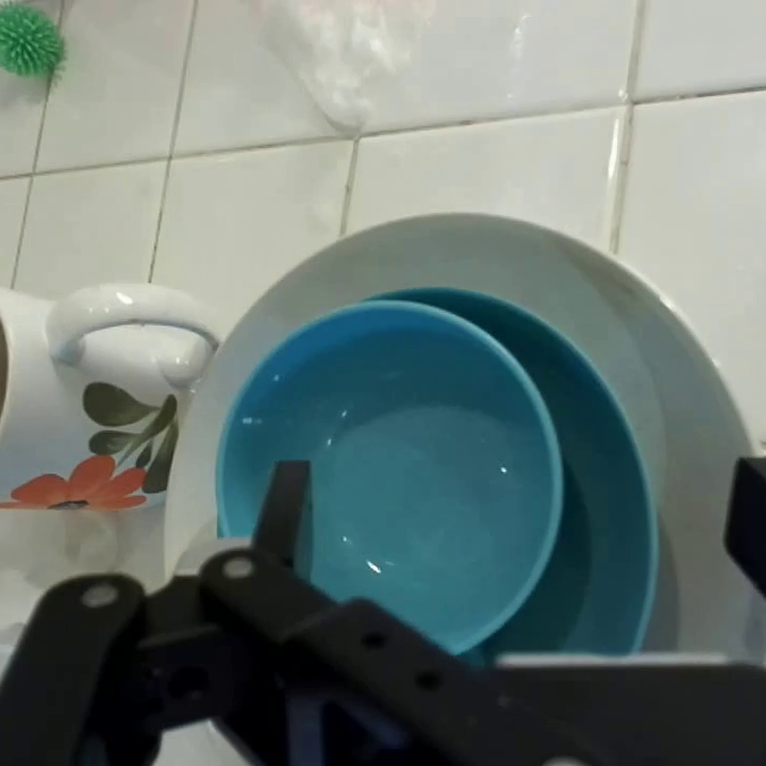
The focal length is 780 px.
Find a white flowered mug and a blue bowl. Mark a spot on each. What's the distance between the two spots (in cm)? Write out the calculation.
White flowered mug: pixel (36, 395), depth ≈ 26.3 cm
Blue bowl: pixel (580, 615), depth ≈ 21.1 cm
Gap across the image ≈ 17.9 cm
Depth gap = 26.3 - 21.1 = 5.2 cm
Straight-line distance = √(gap across the image² + depth gap²) = √(17.9² + 5.2²) = 18.6 cm
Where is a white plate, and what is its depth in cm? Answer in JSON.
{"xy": [485, 253], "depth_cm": 25.2}
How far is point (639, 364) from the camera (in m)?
0.227
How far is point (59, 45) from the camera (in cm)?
44.3
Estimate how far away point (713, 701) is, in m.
0.090
